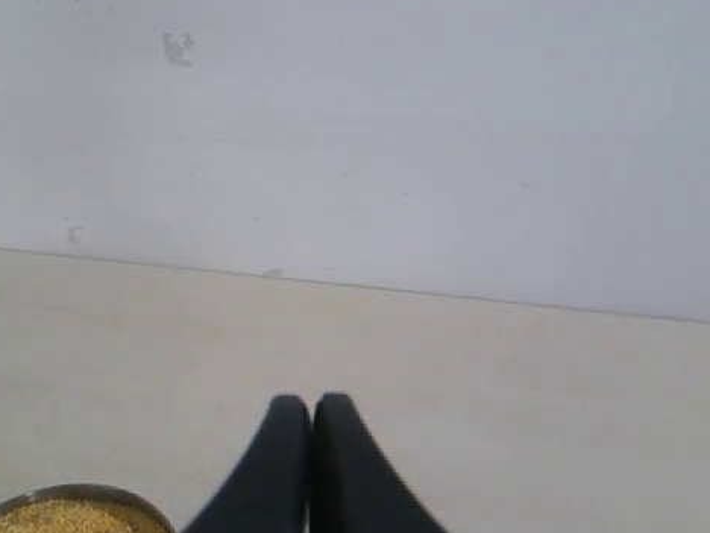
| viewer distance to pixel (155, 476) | 54.3 centimeters |
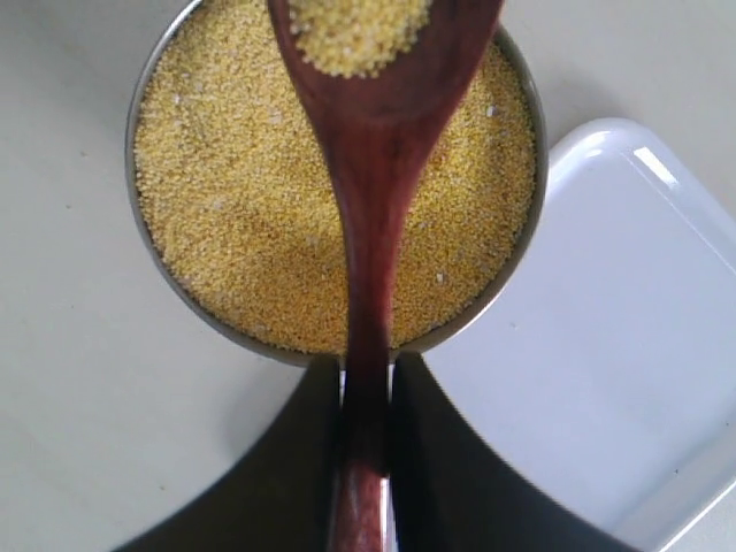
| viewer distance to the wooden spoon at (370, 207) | 10.7 centimeters |
